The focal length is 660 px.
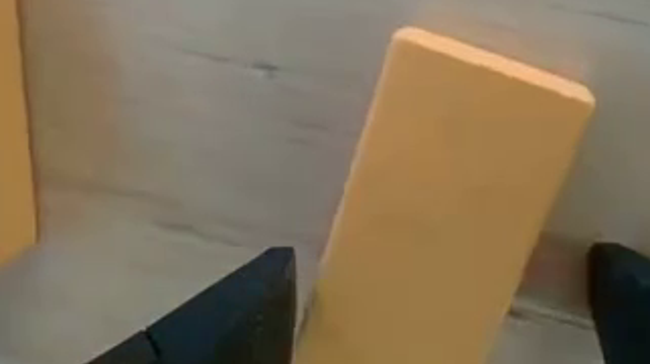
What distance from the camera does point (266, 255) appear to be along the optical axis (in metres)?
0.104

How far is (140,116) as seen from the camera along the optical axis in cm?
11.9

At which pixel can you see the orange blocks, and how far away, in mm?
[442, 231], 96 mm

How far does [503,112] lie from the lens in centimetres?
8.9

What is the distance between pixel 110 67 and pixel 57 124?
0.052ft

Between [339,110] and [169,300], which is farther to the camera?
[169,300]

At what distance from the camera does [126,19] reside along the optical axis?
0.114m

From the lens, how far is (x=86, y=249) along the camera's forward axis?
0.131 meters

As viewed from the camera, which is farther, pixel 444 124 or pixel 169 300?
pixel 169 300

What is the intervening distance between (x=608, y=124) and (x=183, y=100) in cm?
7.1

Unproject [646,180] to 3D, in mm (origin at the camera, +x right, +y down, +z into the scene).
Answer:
(51, 0, 100)

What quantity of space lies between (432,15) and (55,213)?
0.081 metres

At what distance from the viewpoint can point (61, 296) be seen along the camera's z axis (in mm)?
137

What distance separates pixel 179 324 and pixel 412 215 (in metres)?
0.037

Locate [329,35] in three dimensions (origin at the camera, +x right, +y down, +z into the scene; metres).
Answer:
(0.001, -0.024, 0.106)

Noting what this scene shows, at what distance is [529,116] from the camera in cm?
8.8

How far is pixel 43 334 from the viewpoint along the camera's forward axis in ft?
0.462
